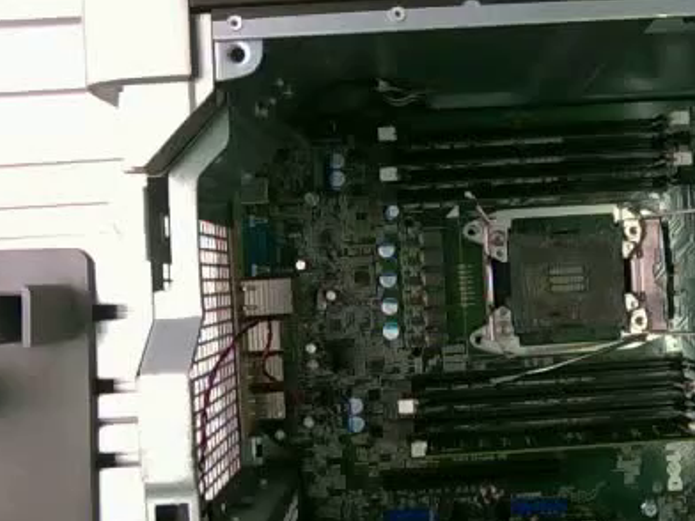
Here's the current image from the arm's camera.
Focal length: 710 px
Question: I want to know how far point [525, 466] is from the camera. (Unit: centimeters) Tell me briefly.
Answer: Around 35.3 cm.

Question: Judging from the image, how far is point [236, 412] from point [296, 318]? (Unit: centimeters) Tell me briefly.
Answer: Straight line: 5.9 cm.

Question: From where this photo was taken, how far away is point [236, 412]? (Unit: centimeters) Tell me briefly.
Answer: Its depth is about 33.1 cm.

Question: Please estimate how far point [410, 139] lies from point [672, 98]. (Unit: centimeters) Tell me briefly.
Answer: 13.9 cm or so.

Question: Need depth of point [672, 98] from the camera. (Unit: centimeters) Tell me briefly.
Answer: Looks like 35.1 cm.

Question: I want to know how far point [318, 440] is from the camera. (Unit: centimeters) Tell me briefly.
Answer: I'd estimate 36.4 cm.

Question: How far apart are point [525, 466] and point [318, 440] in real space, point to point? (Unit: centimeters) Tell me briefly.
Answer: Roughly 10.7 cm in a straight line.

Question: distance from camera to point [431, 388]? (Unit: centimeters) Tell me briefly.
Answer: Roughly 35.6 cm from the viewpoint.

